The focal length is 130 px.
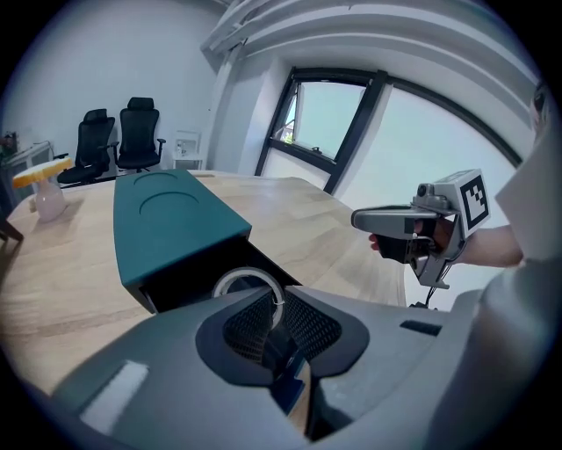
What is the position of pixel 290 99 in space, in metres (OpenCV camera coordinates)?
(0.112, -1.383, 1.161)

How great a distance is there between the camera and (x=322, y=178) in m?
1.157

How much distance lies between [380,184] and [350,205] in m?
0.304

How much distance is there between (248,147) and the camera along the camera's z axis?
133.6 centimetres

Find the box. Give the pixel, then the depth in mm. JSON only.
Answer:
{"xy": [171, 224], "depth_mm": 127}

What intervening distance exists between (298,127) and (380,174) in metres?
1.144

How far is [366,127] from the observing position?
2.503ft

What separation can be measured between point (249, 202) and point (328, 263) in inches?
10.43

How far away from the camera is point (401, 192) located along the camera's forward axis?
2.562ft

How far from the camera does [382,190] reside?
0.878 m

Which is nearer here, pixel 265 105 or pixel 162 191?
pixel 162 191

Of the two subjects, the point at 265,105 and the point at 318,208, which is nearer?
the point at 318,208

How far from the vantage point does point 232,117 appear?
138.0cm

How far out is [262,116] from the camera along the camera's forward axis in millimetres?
1188

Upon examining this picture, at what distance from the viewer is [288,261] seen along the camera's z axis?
9.51 inches

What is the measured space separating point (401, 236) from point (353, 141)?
1022 millimetres

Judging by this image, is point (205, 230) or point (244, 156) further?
point (244, 156)

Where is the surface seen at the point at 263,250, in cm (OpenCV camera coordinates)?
(-3.0, 5.2, 24.2)

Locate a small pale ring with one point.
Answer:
[248, 272]
